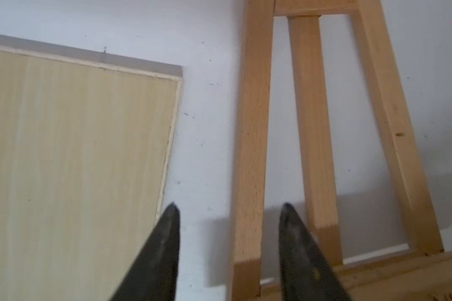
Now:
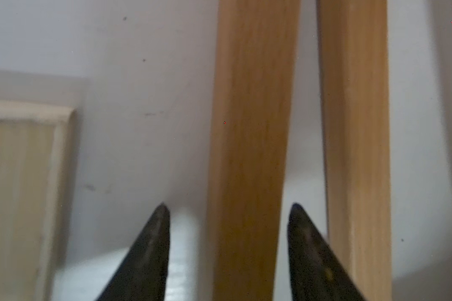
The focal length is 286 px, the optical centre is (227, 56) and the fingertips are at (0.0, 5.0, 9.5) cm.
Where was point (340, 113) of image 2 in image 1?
[299, 86]
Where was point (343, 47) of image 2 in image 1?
[298, 54]
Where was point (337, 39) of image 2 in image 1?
[296, 51]
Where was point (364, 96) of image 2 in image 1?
[310, 77]
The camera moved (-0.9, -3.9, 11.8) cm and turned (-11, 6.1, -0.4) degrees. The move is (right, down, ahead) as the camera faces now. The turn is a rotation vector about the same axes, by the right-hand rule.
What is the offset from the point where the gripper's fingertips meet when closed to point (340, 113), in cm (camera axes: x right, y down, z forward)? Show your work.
In image 1: (299, 86)
Lens distortion: small
Corrected for the turn = (299, 86) rotated by (11, -6.1, 0.4) degrees = (267, 31)
Parallax in y = 31 − 113 = -82 px
Pixels from centre = 31 − 56 = -25 px
Depth = (focal length × move down − pixels from centre × move ahead) / parallax = (286 × (-3.9) − (-25) × 11.8) / (-82) = (-1115.4 − (-295)) / (-82) = -820.4 / (-82) = 10.0 cm
Right of the camera = (x − centre x) × depth / focal length = (340 − 227) × 10.0 / 286 = 4.0 cm
Down from the camera = (y − centre y) × depth / focal length = (113 − 56) × 10.0 / 286 = 2.0 cm
From the fingertips = (right, down, depth) − fingertips = (4.0, 2.0, 10.0) − (0.0, 5.0, 9.5) = (4.0, -3.0, 0.5) cm
Would the fingertips close on that exact spot? no
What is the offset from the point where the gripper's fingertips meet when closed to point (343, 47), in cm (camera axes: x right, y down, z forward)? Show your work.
In image 1: (298, 54)
Lens distortion: small
Corrected for the turn = (298, 54) rotated by (11, -6.1, 0.4) degrees = (268, -1)
Parallax in x = 268 − 343 = -75 px
Pixels from centre = 268 − 227 = 41 px
Depth = (focal length × move right − pixels from centre × move ahead) / parallax = (286 × (-0.9) − 41 × 11.8) / (-75) = (-257.4 − 483.8) / (-75) = -741.2 / (-75) = 9.9 cm
Right of the camera = (x − centre x) × depth / focal length = (343 − 227) × 9.9 / 286 = 4.0 cm
Down from the camera = (y − centre y) × depth / focal length = (47 − 56) × 9.9 / 286 = -0.3 cm
From the fingertips = (right, down, depth) − fingertips = (4.0, -0.3, 9.9) − (0.0, 5.0, 9.5) = (4.0, -5.3, 0.4) cm
Would the fingertips close on that exact spot? no
